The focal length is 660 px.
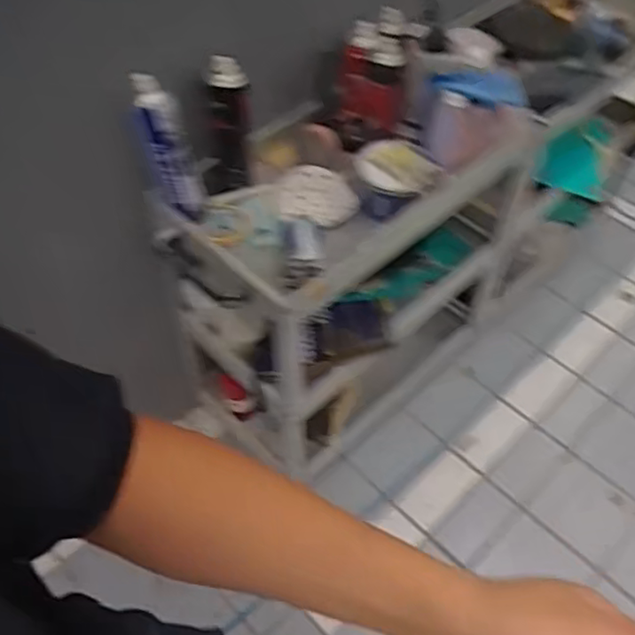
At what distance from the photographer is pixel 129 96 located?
3.008 ft

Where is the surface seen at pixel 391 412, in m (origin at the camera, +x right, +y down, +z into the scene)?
(0.177, 0.228, 1.580)

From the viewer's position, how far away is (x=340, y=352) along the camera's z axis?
4.012 ft

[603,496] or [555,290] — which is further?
[555,290]

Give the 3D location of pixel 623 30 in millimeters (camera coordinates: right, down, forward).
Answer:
(760, -711, 1639)

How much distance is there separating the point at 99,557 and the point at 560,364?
1.216m

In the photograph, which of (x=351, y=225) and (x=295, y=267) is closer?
(x=295, y=267)

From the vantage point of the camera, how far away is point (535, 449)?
1621 millimetres

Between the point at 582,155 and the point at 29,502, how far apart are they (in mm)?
1400

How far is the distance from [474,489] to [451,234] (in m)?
0.622

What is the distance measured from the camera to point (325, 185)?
116.3 centimetres

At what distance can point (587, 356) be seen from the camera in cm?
177.0

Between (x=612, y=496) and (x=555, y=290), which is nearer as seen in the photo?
(x=612, y=496)

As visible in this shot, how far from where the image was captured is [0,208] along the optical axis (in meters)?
1.095

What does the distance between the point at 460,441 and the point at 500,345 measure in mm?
288

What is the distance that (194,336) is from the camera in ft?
4.152

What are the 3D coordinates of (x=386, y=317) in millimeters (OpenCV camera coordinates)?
(139, -1, 1341)

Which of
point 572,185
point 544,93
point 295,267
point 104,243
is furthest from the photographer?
point 572,185

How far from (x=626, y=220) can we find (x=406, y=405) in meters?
0.965

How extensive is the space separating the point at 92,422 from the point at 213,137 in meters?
0.770

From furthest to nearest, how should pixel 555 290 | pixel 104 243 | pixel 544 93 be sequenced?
pixel 555 290 → pixel 544 93 → pixel 104 243

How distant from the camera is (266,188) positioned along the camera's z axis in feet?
3.756

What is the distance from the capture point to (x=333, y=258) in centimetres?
104.2
